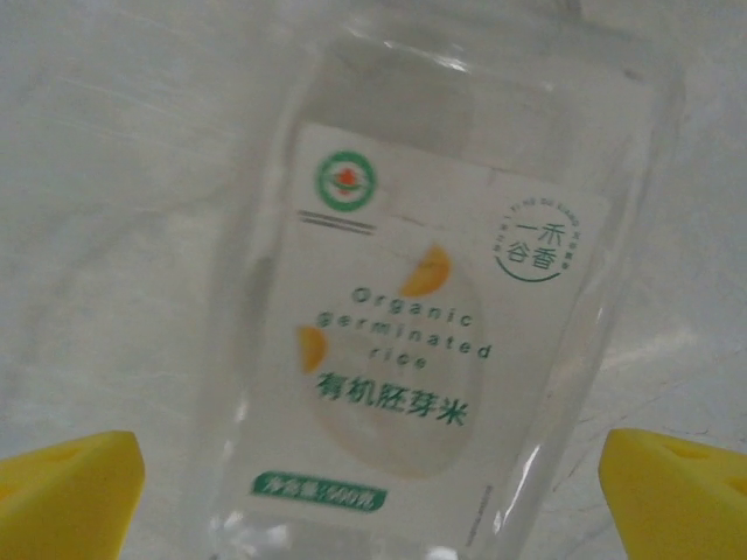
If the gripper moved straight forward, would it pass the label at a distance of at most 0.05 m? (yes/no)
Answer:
yes
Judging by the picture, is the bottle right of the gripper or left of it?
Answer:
right
